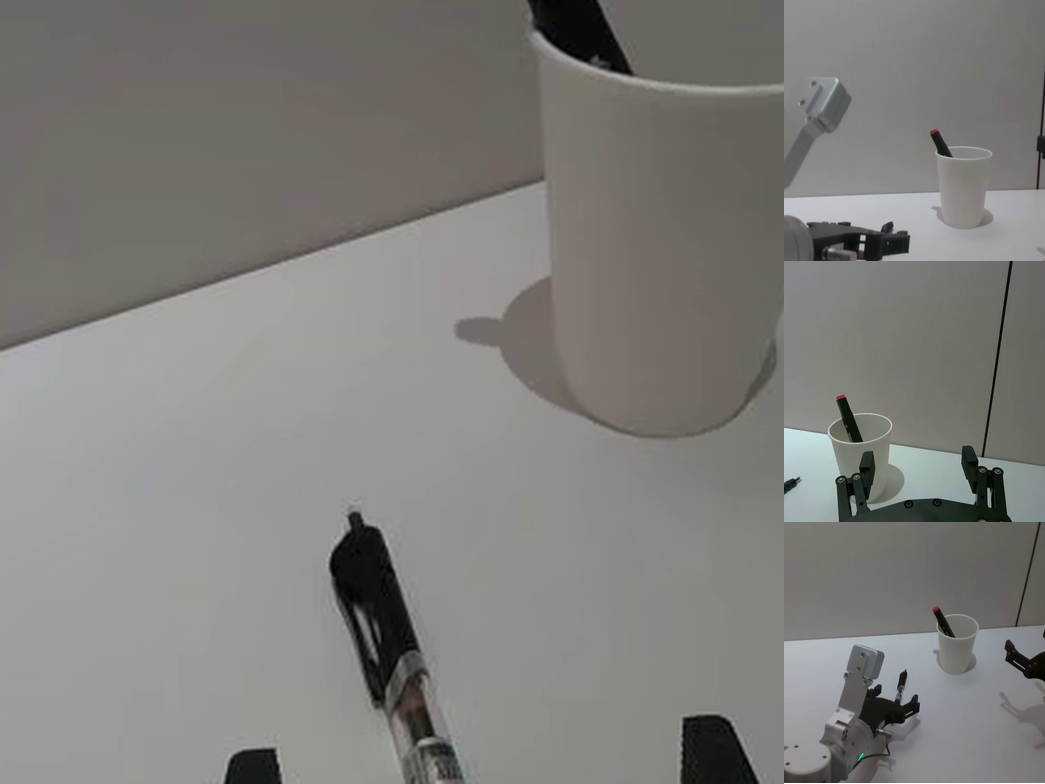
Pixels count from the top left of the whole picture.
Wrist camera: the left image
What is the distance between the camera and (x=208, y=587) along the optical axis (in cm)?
25.9

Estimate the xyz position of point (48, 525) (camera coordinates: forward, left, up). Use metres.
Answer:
(0.275, 0.096, -0.038)

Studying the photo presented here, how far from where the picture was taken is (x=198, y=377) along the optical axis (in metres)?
0.326

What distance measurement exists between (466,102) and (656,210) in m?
0.166

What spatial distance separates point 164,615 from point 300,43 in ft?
0.657

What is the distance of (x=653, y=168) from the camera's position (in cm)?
23.2

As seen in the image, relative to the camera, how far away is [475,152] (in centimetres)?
40.2

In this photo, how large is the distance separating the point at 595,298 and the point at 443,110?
142 mm

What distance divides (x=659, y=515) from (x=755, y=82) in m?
0.128

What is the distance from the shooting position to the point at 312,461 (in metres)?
0.294

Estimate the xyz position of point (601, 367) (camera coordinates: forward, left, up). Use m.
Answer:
(0.290, -0.063, 0.007)

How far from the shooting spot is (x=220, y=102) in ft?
1.117

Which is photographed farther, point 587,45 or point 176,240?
point 176,240

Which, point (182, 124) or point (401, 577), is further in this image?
point (182, 124)

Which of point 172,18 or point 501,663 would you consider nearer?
point 501,663

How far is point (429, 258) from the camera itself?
384mm

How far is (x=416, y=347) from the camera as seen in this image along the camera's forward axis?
339mm
